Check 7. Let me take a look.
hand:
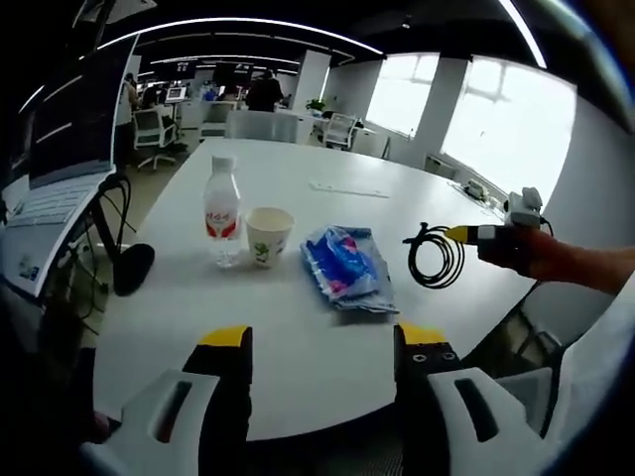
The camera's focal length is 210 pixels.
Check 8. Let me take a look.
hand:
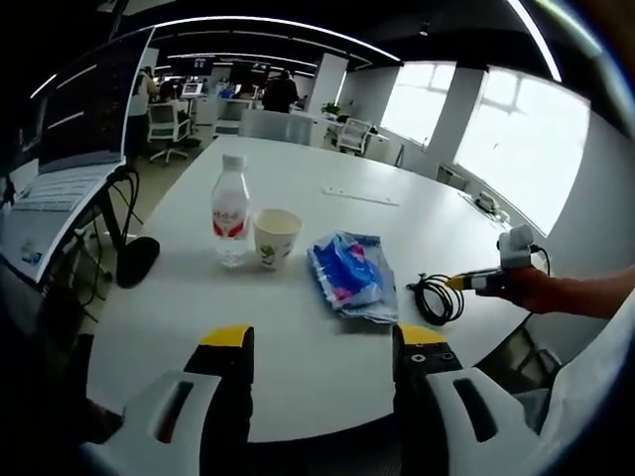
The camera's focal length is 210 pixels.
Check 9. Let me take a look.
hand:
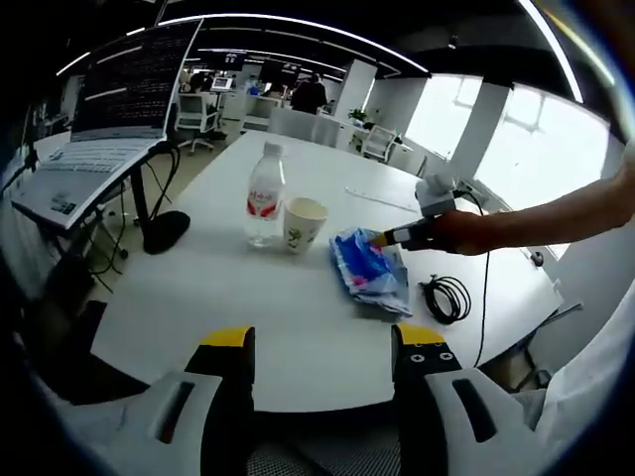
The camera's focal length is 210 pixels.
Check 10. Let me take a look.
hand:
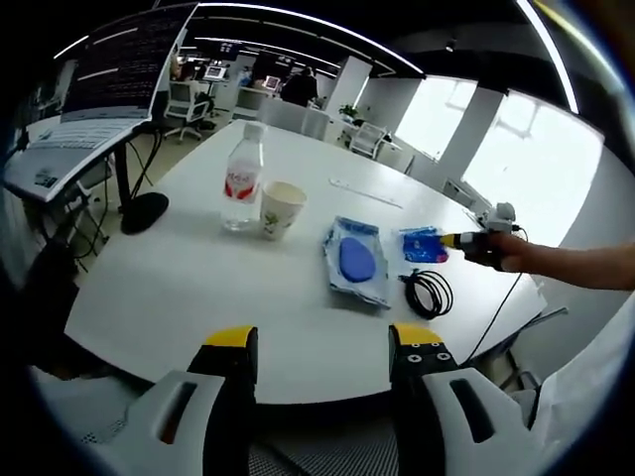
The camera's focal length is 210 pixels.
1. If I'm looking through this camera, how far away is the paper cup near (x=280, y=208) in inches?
12.0 inches
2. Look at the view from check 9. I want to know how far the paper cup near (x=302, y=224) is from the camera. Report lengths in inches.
12.6 inches
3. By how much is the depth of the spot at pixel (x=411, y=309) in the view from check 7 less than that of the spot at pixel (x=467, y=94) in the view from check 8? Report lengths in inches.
67.4 inches
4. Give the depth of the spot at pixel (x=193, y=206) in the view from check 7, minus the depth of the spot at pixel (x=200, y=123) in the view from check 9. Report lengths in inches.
-69.3 inches
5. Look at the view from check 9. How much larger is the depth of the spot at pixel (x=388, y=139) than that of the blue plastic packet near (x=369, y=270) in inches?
115.4 inches
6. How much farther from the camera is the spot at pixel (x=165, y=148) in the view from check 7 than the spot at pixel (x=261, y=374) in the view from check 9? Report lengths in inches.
80.4 inches
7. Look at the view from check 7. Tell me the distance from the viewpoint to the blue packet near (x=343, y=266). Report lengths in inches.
13.0 inches
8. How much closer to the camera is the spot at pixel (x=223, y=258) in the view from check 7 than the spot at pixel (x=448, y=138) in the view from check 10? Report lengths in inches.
101.1 inches
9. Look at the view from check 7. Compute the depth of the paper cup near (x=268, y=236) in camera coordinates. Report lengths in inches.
11.4 inches
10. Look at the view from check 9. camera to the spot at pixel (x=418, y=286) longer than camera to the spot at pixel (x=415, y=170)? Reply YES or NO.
NO
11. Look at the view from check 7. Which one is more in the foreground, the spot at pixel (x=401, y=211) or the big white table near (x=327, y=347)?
the big white table near (x=327, y=347)
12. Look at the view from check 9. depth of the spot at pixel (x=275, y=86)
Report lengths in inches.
93.7 inches
